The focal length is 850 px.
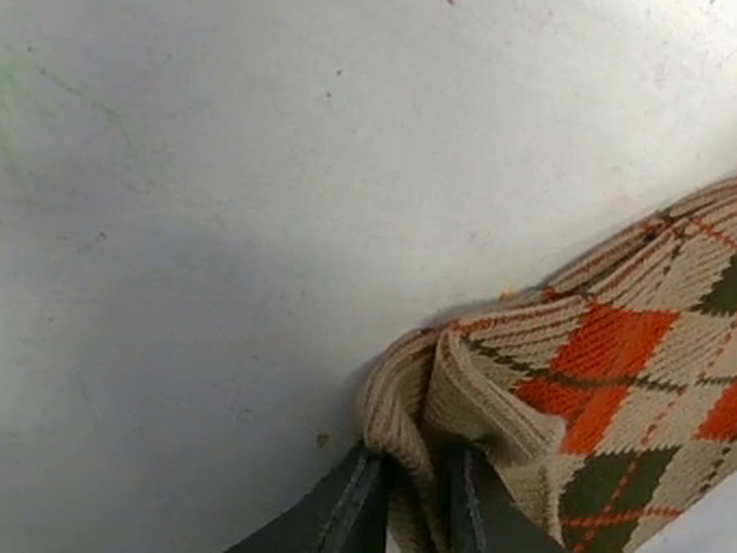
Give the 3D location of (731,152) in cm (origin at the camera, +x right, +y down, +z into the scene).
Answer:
(7.9, -2.7, 18.0)

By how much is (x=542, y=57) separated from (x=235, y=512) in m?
0.092

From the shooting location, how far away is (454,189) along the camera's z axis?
144 mm

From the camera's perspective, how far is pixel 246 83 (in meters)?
0.120

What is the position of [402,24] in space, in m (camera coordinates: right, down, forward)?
(0.005, -0.037, 0.130)

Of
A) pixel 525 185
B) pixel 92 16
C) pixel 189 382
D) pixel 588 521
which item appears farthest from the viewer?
pixel 588 521

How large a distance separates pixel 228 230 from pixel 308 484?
4.9 cm

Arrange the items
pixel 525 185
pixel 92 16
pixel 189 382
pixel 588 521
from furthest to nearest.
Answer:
pixel 588 521, pixel 525 185, pixel 189 382, pixel 92 16

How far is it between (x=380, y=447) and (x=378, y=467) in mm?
12

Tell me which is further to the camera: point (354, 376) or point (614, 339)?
point (614, 339)

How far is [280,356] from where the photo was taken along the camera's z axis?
0.447 feet

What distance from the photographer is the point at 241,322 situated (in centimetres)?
13.1

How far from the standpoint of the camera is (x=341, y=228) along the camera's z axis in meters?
0.135

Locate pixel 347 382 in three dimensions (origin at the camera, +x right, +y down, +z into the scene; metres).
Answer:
(-0.003, 0.018, 0.145)

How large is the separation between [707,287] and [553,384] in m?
0.045

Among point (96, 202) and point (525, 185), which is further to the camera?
point (525, 185)

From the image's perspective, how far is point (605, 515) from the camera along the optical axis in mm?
180

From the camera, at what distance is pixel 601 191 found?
163 mm

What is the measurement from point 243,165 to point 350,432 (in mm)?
52

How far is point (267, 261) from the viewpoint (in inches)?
5.12

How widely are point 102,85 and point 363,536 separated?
0.065 metres

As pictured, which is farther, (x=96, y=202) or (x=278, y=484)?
(x=278, y=484)

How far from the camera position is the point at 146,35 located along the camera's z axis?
11.2 centimetres
